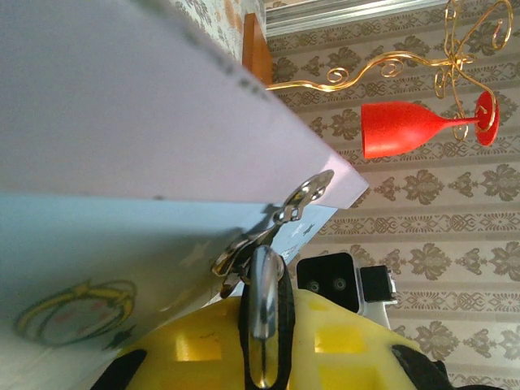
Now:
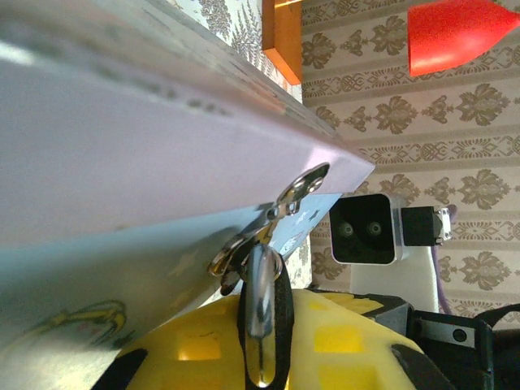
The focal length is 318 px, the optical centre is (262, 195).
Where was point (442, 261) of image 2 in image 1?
[397, 330]
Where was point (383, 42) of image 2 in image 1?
[340, 129]
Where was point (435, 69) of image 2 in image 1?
[384, 154]
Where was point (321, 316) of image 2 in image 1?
on the gripper
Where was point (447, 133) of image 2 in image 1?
[396, 209]
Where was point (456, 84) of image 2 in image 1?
[401, 168]
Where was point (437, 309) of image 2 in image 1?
hidden
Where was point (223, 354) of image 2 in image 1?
on the gripper
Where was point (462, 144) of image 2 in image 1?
[409, 219]
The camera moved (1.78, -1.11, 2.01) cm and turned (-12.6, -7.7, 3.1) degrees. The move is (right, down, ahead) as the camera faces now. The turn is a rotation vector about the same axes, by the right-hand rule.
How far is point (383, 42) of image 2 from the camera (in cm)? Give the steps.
Match in image 1: (340, 129)
Lens distortion: small
Without the rotation = (340, 129) rotated by (12.6, 7.7, -3.1) degrees = (389, 40)
Shift in x = 389 − 383 = 6 px, too small to triangulate
Estimated depth ≈ 56.8 cm
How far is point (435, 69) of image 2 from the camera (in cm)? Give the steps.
Match in image 1: (384, 154)
Lens distortion: small
Without the rotation = (384, 154) rotated by (12.6, 7.7, -3.1) degrees = (441, 65)
Shift in x = 441 − 435 = 6 px, too small to triangulate
Estimated depth ≈ 39.2 cm
